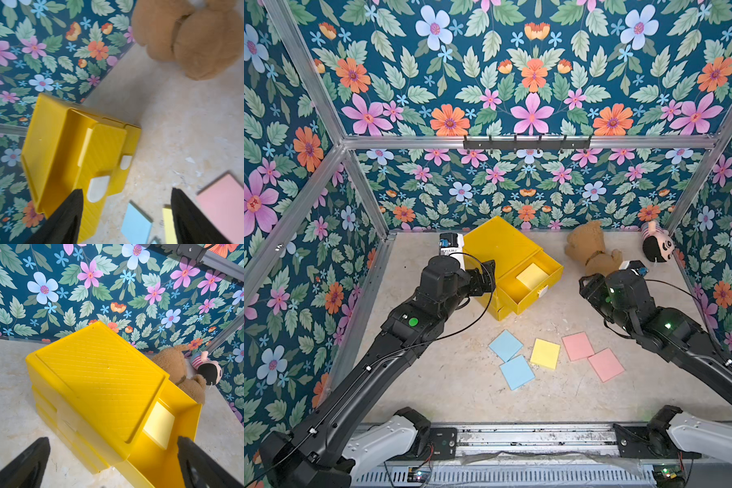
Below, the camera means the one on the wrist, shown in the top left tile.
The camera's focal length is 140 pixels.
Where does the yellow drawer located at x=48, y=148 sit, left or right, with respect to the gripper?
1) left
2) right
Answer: 1
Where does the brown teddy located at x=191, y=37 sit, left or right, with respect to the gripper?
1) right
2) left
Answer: 1
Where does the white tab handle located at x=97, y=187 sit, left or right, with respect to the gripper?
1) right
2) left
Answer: 2
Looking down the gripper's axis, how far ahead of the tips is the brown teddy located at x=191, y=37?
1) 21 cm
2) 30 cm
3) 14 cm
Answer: 1
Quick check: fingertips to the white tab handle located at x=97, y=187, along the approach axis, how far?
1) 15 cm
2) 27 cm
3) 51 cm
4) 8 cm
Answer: 4
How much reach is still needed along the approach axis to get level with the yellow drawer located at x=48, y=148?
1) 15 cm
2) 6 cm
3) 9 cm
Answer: 1
